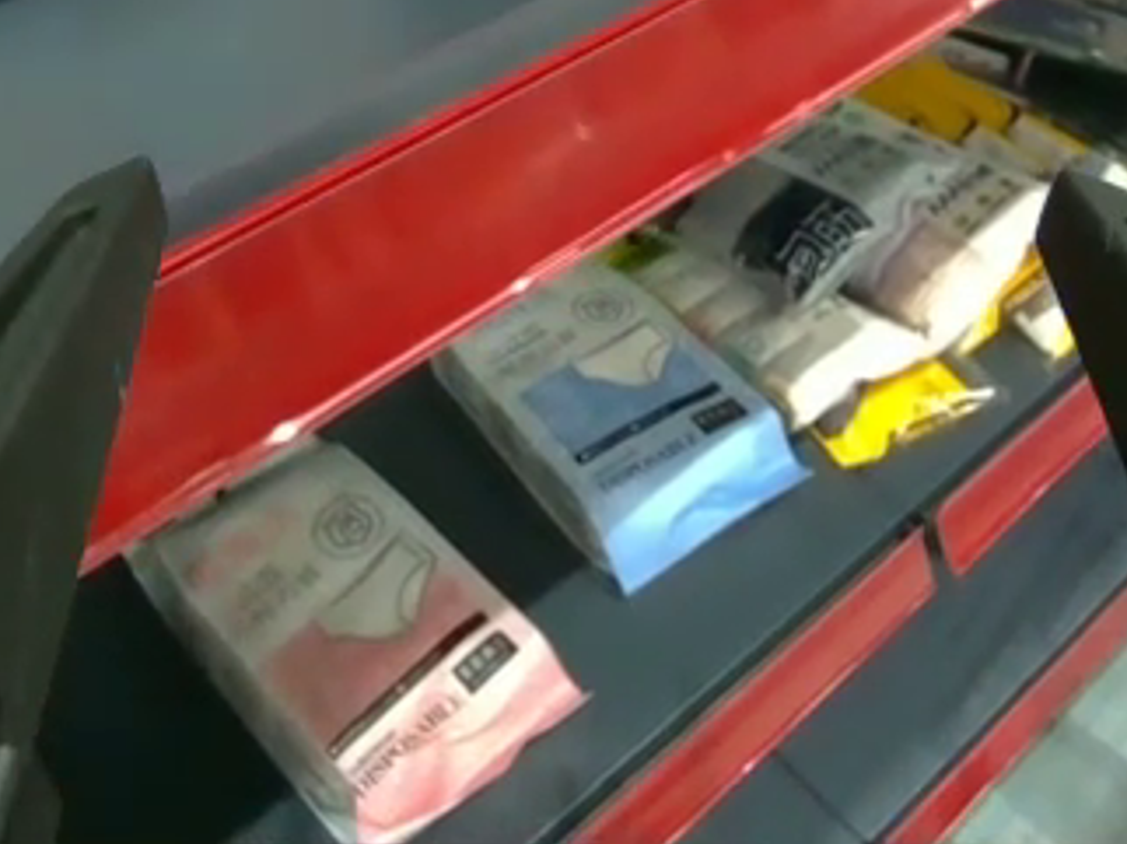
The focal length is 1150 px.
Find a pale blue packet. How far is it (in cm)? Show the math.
Position in the image: (638, 436)
Edges: (534, 489), (707, 347)
Size in pixels = √((707 − 534)² + (489 − 347)²) = 224 px
Actual size ≈ 12.4 cm
Distance from the camera = focal length × actual size / size in pixels = 1150 × 12.4 / 224 = 63.7 cm
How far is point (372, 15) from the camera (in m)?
0.224
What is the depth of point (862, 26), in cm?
26.3
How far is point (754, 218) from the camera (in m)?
0.668
